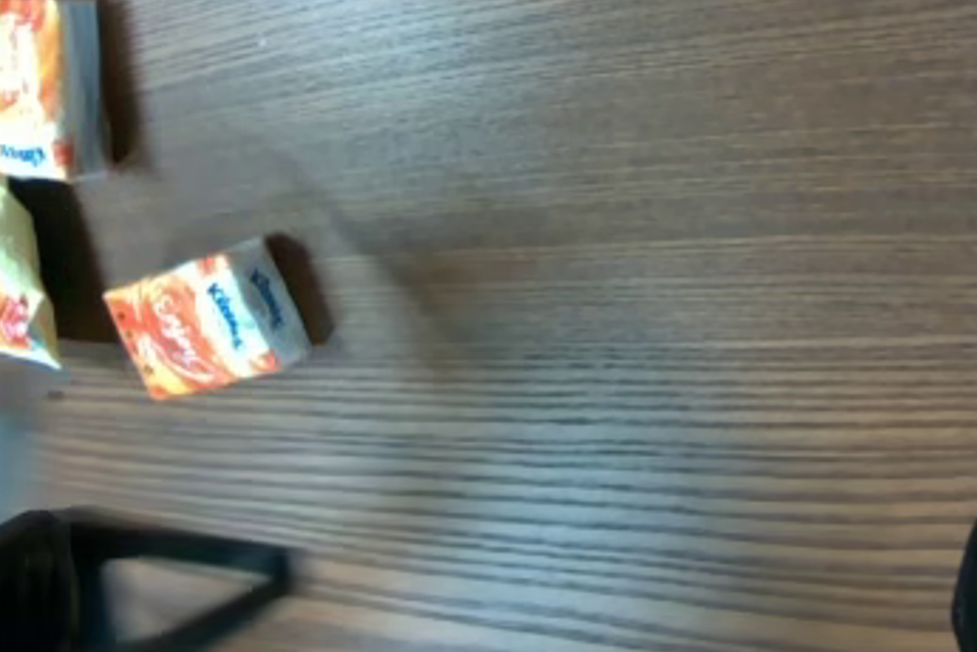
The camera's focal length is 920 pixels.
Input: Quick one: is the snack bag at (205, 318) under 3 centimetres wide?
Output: No
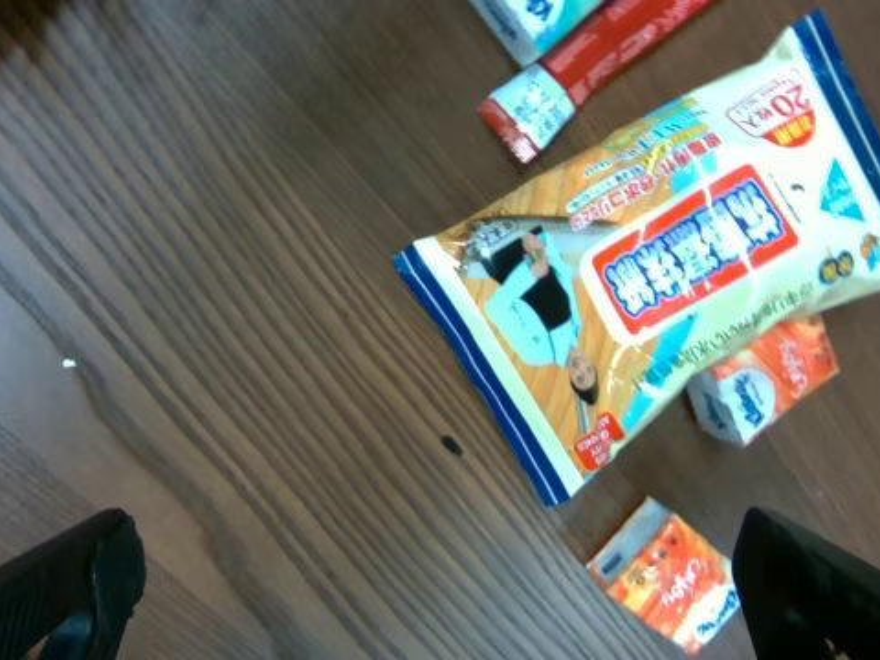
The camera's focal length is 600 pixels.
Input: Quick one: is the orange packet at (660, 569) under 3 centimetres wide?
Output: No
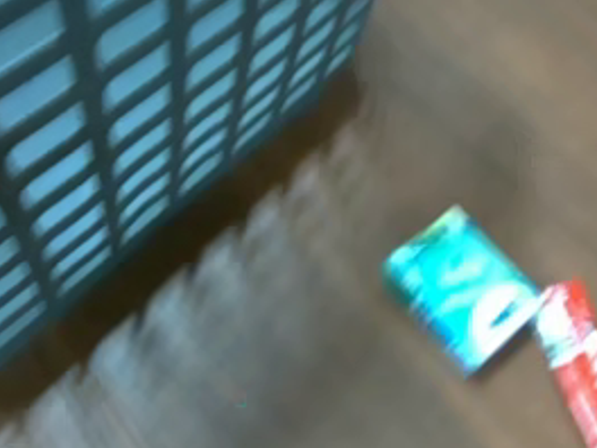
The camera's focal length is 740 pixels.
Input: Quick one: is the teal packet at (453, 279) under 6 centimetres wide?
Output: No
